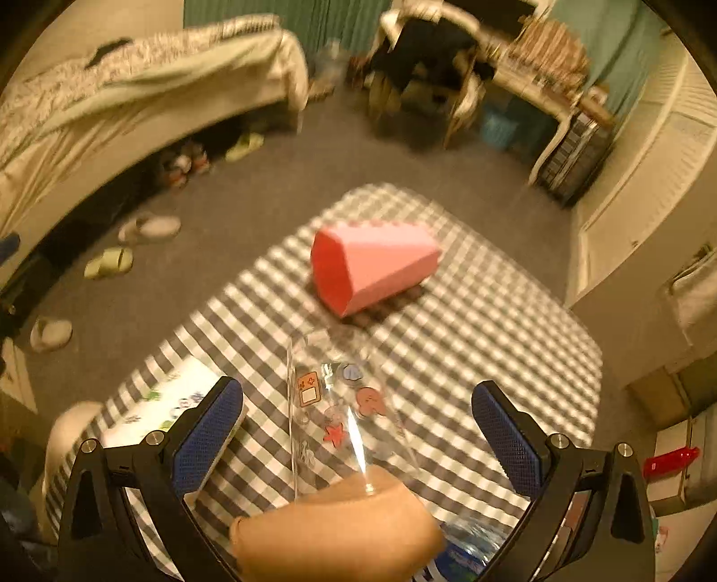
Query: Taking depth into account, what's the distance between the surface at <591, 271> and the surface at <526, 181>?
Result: Roughly 0.99 m.
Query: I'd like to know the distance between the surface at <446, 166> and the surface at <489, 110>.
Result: Roughly 0.90 m.
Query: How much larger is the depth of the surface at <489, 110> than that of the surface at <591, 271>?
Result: Roughly 0.67 m.
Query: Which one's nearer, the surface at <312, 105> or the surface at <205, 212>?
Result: The surface at <205, 212>.
